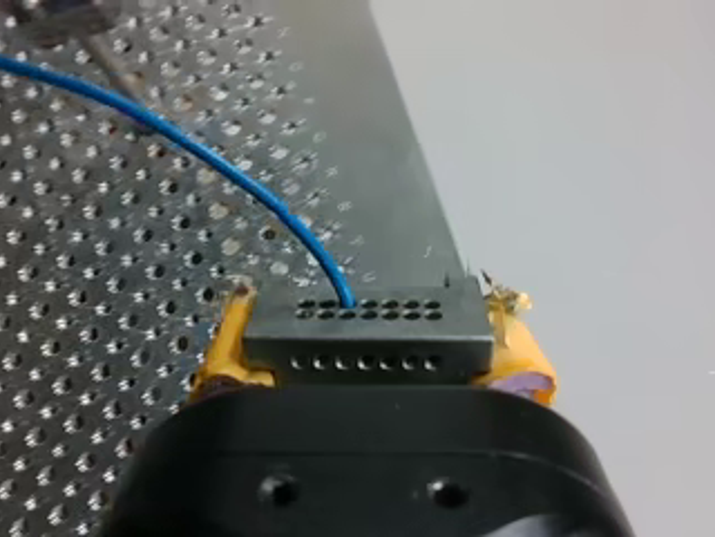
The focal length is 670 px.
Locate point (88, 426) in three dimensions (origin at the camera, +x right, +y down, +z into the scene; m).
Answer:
(-0.141, 0.083, 0.355)

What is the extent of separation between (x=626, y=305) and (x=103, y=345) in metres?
0.290

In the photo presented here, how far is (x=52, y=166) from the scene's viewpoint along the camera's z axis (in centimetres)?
37.4

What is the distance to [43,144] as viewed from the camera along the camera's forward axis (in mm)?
375

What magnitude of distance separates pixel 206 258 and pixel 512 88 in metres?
0.203

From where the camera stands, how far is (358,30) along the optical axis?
39.3cm

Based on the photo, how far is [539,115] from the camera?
397 mm

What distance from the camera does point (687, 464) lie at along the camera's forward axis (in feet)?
1.218

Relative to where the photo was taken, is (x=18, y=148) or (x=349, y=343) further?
(x=18, y=148)

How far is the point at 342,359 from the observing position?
114 millimetres

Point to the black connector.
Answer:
(387, 336)

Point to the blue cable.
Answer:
(231, 168)

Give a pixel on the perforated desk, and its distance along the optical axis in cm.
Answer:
(30,336), 36.3 cm

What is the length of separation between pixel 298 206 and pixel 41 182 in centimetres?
13.9

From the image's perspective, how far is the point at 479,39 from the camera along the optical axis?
15.85 inches

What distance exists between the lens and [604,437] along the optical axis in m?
0.372

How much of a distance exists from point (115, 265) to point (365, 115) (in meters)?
0.161

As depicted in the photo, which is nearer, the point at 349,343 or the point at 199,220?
the point at 349,343

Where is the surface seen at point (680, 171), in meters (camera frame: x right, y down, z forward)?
(0.190, -0.057, 0.394)

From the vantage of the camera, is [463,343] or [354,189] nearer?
[463,343]
